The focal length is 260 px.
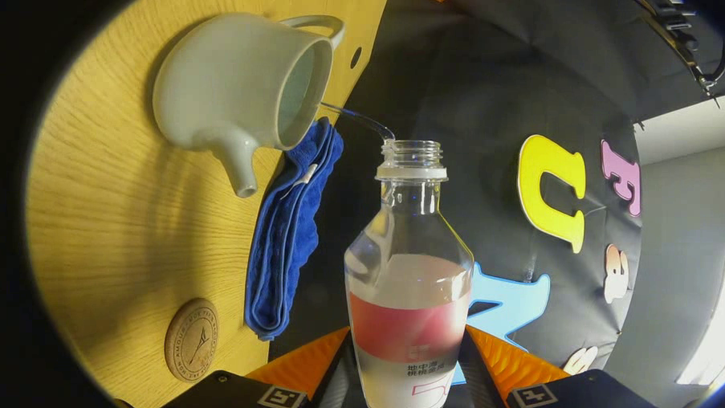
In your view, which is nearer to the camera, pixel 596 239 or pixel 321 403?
pixel 321 403

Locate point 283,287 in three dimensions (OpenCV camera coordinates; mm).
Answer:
(-60, 68, 176)

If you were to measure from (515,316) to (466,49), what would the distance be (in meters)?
0.721

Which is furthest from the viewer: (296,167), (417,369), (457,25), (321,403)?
(457,25)

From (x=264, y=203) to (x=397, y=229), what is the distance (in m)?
0.104

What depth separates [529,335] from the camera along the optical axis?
472 millimetres

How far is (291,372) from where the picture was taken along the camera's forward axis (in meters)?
0.084

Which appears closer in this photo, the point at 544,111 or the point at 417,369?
the point at 417,369

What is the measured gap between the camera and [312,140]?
0.203 meters

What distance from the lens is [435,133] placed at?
544 mm

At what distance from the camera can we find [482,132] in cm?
53.4

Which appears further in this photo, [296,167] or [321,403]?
[296,167]

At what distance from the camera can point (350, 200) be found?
50.6cm

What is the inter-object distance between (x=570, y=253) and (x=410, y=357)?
70.6cm

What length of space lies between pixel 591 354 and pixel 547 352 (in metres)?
0.335

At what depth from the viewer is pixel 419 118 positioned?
1.761ft

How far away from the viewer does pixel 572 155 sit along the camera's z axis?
530 mm

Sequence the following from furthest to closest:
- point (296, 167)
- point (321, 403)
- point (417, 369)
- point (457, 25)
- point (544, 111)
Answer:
point (544, 111) > point (457, 25) > point (296, 167) > point (417, 369) > point (321, 403)

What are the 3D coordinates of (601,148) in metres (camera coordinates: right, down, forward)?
(0.734, -0.221, 0.533)

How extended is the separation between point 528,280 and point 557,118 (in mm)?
486

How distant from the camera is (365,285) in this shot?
0.095m

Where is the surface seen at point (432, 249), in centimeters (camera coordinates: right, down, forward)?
(2.6, 2.0, 9.5)

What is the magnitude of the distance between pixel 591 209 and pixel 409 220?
82.8 centimetres
